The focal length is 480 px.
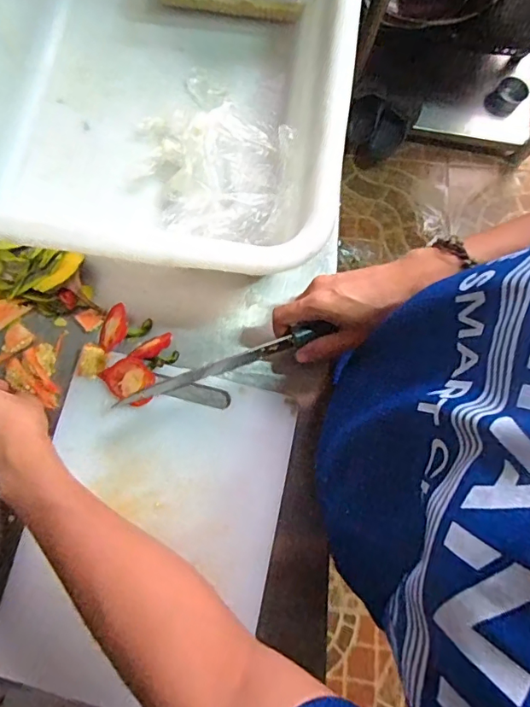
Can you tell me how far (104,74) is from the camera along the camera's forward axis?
1.607ft

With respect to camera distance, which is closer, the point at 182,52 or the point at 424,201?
the point at 182,52

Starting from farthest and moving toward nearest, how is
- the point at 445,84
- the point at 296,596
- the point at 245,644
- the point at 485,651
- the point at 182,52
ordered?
the point at 445,84
the point at 182,52
the point at 296,596
the point at 245,644
the point at 485,651

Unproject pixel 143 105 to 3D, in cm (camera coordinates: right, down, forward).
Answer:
(-13.5, -27.7, 49.5)

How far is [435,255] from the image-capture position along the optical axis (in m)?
0.40

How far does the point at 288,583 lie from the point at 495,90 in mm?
1415

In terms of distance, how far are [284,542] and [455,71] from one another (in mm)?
1406

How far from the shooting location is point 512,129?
4.383 ft

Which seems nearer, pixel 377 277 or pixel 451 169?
pixel 377 277

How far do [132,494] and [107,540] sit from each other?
11.4 centimetres

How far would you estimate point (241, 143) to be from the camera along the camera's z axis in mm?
459

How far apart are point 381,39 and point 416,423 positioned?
1345 millimetres

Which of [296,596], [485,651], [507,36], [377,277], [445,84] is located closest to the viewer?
[485,651]

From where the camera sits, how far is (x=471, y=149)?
4.506 ft

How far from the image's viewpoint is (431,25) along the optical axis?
3.920 ft

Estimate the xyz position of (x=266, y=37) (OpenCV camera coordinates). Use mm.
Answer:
(3, -363, 511)

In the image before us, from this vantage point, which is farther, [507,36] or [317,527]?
[507,36]

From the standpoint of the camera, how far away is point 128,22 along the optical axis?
1.642 feet

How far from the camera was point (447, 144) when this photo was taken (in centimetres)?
135.7

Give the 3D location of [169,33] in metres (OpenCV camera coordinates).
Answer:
(-0.110, -0.372, 0.506)

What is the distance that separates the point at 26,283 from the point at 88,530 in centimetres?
24.8

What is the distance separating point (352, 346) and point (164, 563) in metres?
0.22

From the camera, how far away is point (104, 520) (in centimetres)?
33.6
